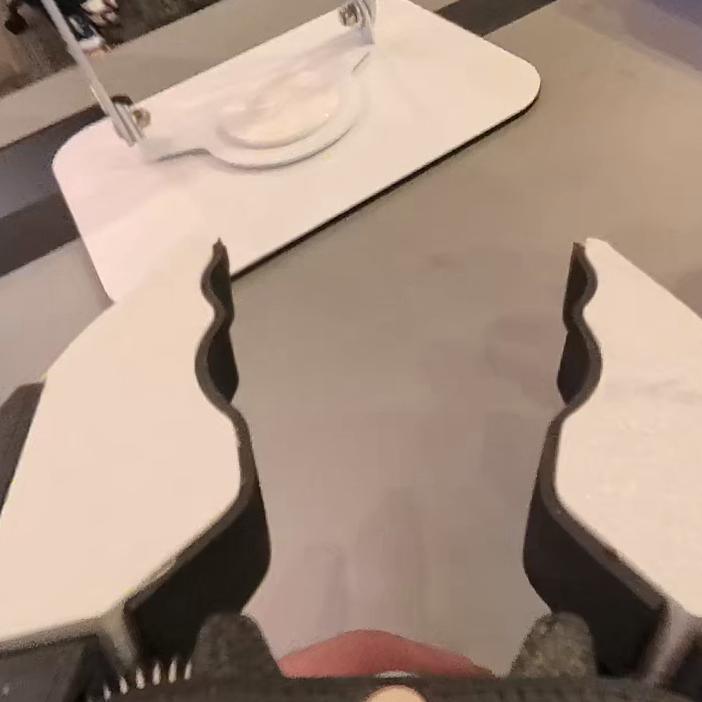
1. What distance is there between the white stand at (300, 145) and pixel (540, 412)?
approximately 17.4 centimeters
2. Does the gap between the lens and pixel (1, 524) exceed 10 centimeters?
no
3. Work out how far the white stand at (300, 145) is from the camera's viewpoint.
approximately 29.3 centimeters
